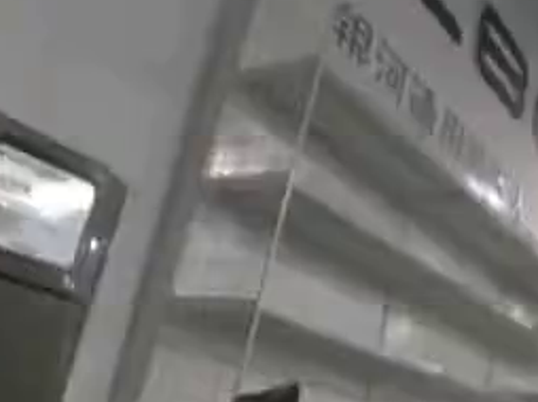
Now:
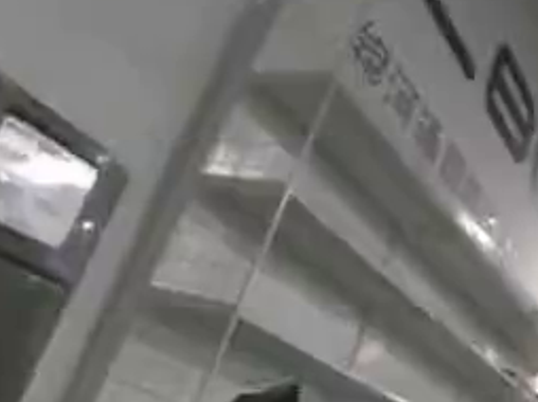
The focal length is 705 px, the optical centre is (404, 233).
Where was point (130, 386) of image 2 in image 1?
[167, 393]
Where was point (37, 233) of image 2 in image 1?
[45, 256]
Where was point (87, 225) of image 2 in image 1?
[94, 241]
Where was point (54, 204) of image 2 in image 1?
[58, 225]
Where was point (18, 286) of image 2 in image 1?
[35, 310]
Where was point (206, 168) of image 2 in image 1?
[208, 170]
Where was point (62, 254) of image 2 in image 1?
[73, 274]
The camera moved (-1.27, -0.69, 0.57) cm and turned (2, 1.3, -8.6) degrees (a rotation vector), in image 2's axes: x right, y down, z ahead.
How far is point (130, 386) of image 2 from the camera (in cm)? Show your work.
In image 1: (167, 393)
Lens distortion: small
Corrected for the turn = (167, 393) rotated by (-2, -1.3, 8.6) degrees = (124, 381)
Disparity in x = 124 - 130 = -6 px, too small to triangulate
Depth by eye ≈ 168.9 cm
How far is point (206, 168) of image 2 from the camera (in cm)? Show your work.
In image 1: (208, 170)
Lens distortion: small
Corrected for the turn = (208, 170) rotated by (-2, -1.3, 8.6) degrees = (201, 164)
Disparity in x = 201 - 206 = -5 px, too small to triangulate
Depth by eye ≈ 189.9 cm
